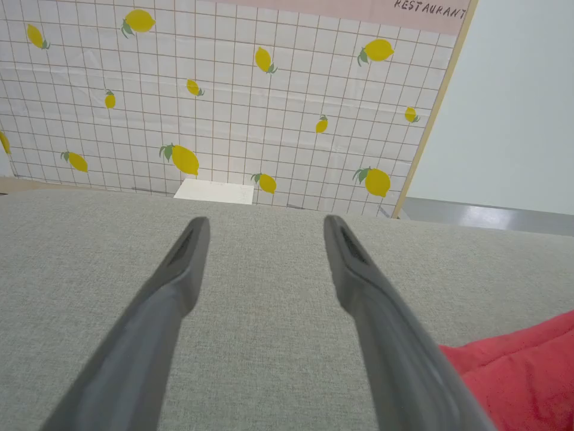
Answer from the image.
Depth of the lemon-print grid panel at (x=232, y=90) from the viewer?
0.767 m
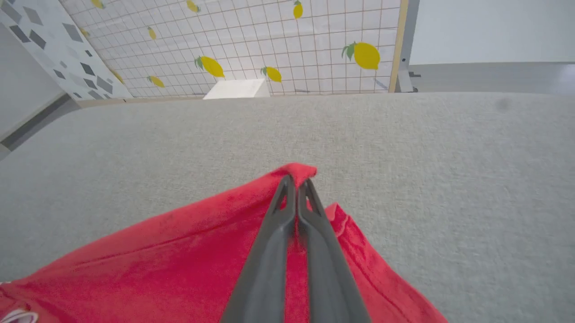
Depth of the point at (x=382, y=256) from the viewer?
0.155 m
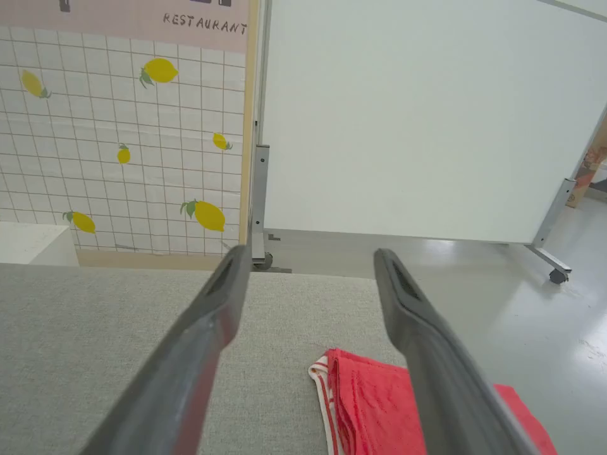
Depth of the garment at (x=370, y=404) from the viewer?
0.242 m
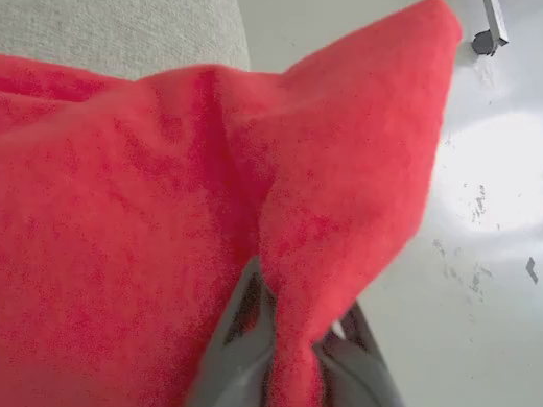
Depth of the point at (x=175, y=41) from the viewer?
0.273 m
